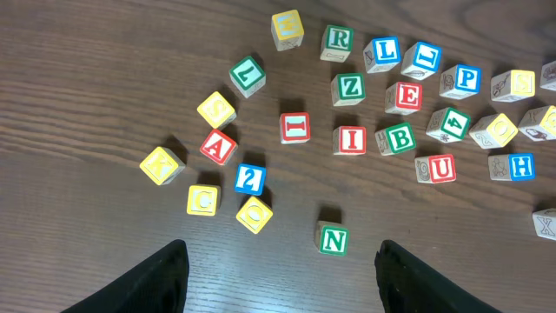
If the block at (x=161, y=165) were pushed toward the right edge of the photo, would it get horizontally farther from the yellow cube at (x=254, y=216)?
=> no
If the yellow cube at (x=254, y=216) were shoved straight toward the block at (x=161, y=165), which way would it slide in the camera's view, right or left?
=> left
